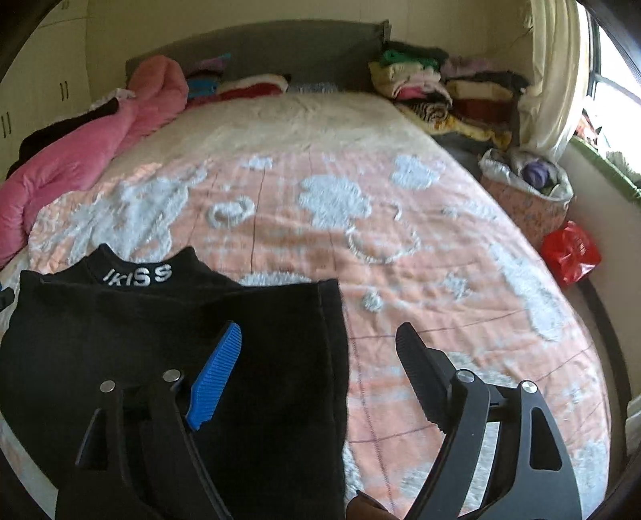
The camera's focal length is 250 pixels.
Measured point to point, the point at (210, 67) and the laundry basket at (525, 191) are 194.1 cm apart.
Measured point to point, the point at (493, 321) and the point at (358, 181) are 27.1 cm apart.
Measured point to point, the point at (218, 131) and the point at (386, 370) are 74.2 cm apart.
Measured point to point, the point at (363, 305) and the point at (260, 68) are 177.9 cm apart.
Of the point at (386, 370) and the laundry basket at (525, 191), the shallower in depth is the point at (386, 370).
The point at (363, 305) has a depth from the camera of 19.4 cm.
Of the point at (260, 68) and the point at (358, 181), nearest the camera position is the point at (358, 181).
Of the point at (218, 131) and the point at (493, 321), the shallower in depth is the point at (493, 321).
